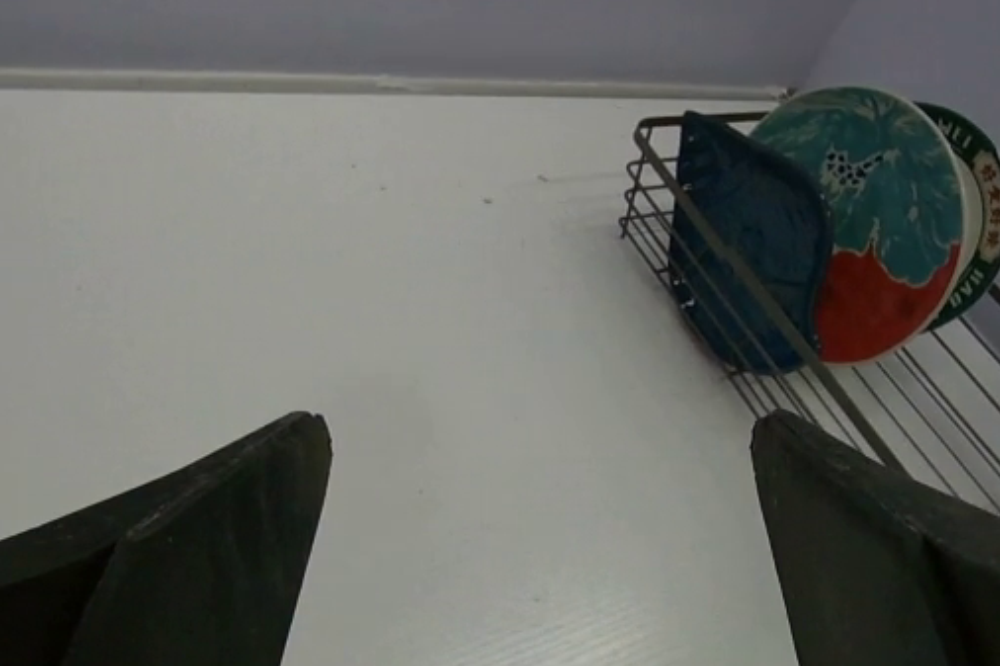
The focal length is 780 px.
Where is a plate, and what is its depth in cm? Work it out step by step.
Position in the image: (884, 163)
Edge pixels: (835, 88), (912, 334)
Apparent size = √((912 − 835)² + (334 − 88)²) = 258 px
True size ≈ 19.6 cm
Distance = focal length × true size / apparent size = 780 × 19.6 / 258 = 59.3 cm
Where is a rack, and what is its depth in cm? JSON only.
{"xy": [945, 410], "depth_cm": 69.6}
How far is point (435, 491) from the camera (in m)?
0.47
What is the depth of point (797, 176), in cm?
53.3
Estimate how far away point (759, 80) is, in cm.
97.7
